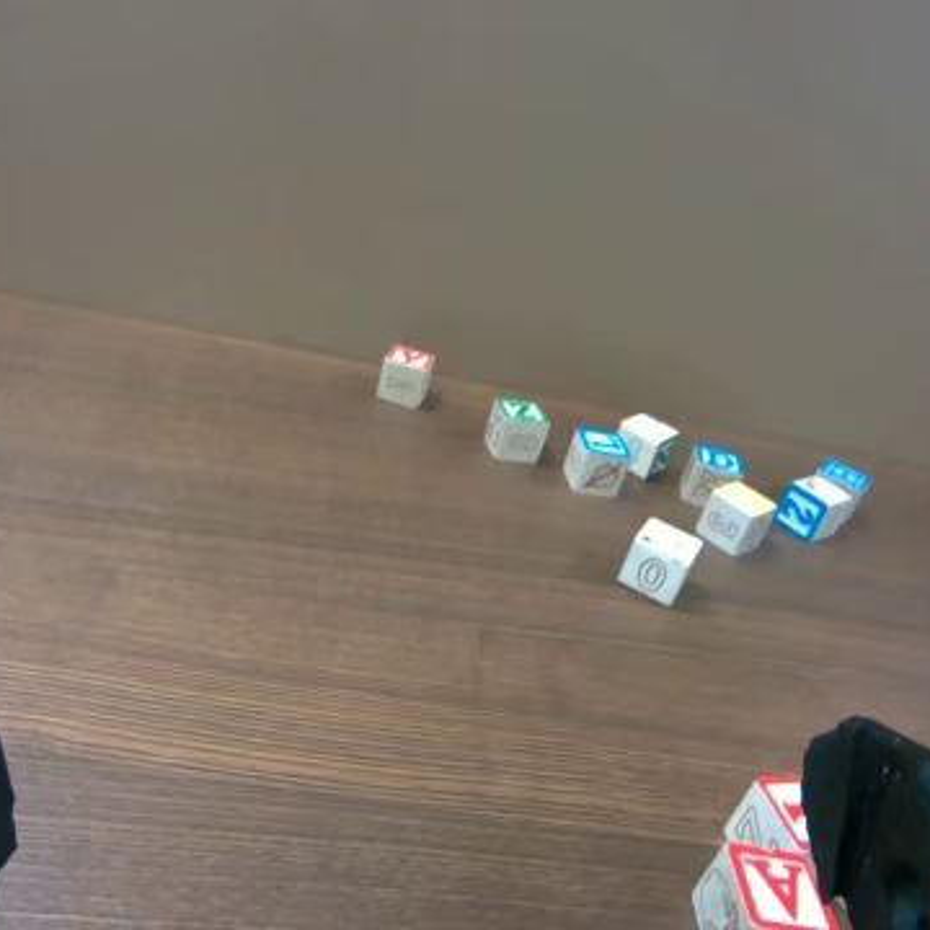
> The small wooden cube at (595, 461), left of the hand or right of it?
A) left B) right
B
> how far in front of the tool tip is the small wooden cube at (595, 461), along the approach
A) 57in B) 15in C) 24in D) 37in
B
